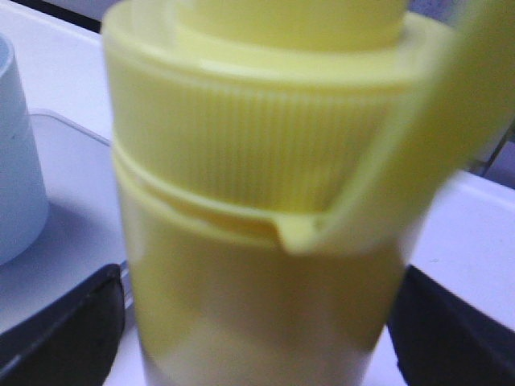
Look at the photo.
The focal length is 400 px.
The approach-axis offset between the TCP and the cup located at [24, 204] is 5.3 centimeters.
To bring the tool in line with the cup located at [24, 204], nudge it left.
